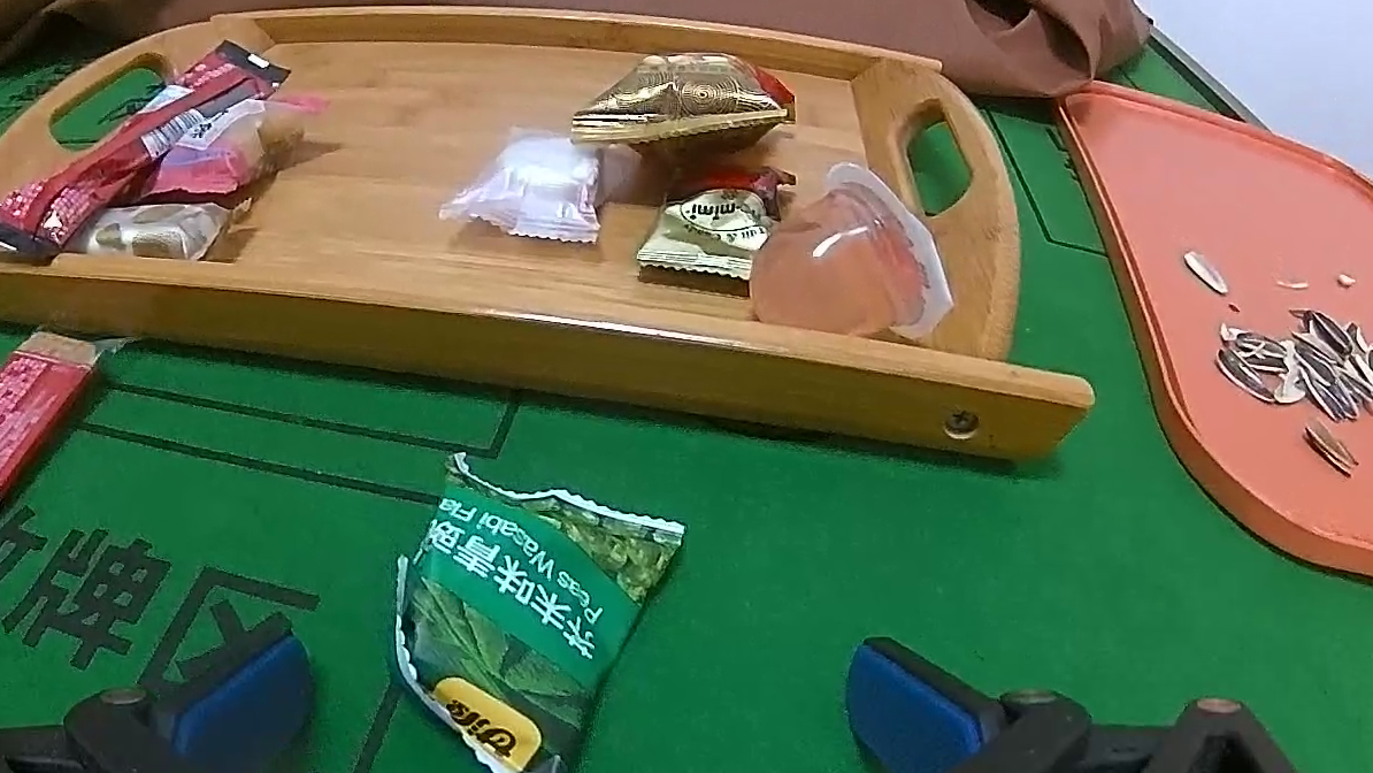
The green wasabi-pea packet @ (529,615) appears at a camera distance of 0.146m.
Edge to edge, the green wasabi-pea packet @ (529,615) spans 0.043m.
